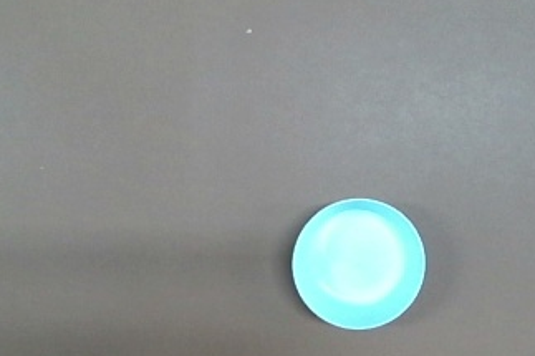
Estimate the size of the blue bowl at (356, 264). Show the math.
Physical span ≈ 12.6 cm
Edge pixels: (292, 264), (426, 264)
Apparent span = 426 − 292 = 134 px
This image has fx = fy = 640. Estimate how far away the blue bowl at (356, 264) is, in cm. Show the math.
Distance = focal length × physical span / apparent span = 640 × 12.6 / 134 = 60.2 cm
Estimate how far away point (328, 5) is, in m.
0.588
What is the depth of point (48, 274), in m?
0.639
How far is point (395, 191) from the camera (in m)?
0.614
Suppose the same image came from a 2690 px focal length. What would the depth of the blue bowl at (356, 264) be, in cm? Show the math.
Distance = focal length × physical span / apparent span = 2690 × 12.6 / 134 = 252.9 cm
